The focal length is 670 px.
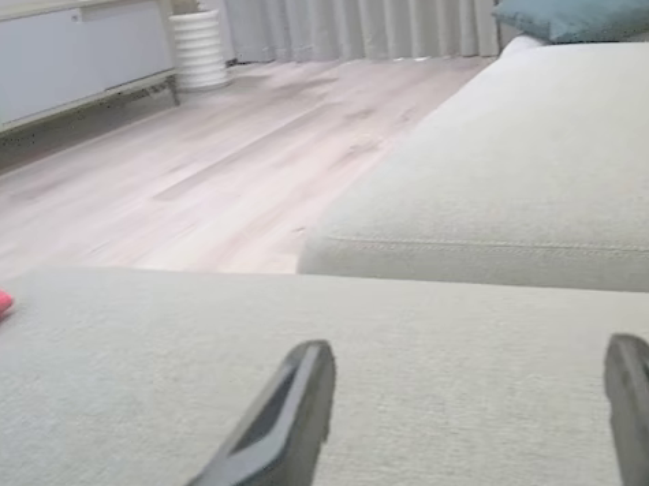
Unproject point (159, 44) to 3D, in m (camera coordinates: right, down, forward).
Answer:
(-0.723, -0.889, 3.327)

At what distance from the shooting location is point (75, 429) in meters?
0.402

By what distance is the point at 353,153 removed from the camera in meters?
2.286

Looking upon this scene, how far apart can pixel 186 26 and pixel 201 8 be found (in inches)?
12.94

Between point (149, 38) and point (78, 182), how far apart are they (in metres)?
1.113

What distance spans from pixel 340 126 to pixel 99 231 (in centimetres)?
104.9

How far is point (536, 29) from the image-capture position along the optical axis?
1704mm

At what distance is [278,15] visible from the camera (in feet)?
14.053

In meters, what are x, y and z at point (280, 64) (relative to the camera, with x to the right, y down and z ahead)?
(-0.240, -1.057, 4.256)

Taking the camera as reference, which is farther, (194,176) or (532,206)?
(194,176)

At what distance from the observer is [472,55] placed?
382.7 cm

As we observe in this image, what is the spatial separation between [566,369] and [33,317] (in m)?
0.416

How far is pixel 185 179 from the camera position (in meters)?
2.262

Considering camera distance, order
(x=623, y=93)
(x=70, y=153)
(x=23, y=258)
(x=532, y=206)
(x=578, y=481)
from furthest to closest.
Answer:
(x=70, y=153) → (x=23, y=258) → (x=623, y=93) → (x=532, y=206) → (x=578, y=481)

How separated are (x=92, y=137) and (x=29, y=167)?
37.2cm

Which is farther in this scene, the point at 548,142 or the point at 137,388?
the point at 548,142

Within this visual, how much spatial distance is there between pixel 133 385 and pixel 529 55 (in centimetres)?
126.6

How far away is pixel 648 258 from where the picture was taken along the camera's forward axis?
586 mm

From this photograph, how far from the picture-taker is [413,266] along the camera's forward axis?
688 millimetres

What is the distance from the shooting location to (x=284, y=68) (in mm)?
4144

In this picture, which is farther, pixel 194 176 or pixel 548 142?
pixel 194 176

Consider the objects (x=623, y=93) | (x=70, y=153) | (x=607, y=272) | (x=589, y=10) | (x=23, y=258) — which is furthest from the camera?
(x=70, y=153)

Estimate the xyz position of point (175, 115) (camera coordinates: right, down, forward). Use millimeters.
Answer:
(-632, -551, 3193)
